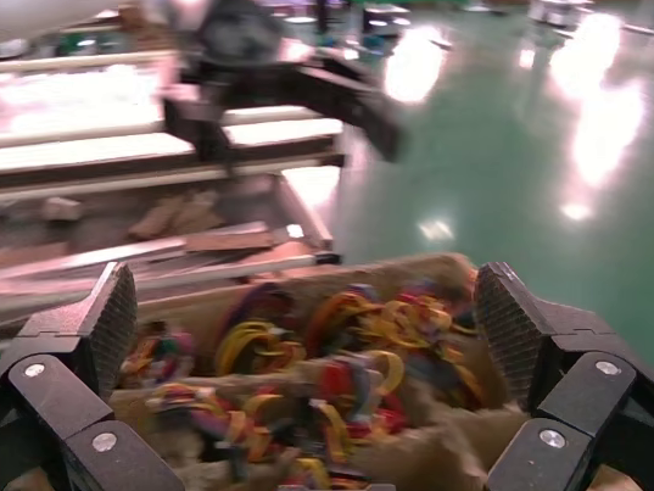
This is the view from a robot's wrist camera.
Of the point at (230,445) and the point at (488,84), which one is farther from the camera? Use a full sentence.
Of the point at (488,84) and the point at (230,445), the one with the larger depth is the point at (488,84).

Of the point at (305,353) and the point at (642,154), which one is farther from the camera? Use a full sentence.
Of the point at (642,154) and the point at (305,353), the one with the larger depth is the point at (642,154).

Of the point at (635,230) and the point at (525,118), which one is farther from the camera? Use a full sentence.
Of the point at (525,118) and the point at (635,230), the one with the larger depth is the point at (525,118).

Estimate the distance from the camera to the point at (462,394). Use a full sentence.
The point at (462,394) lies at roughly 1.4 feet from the camera.

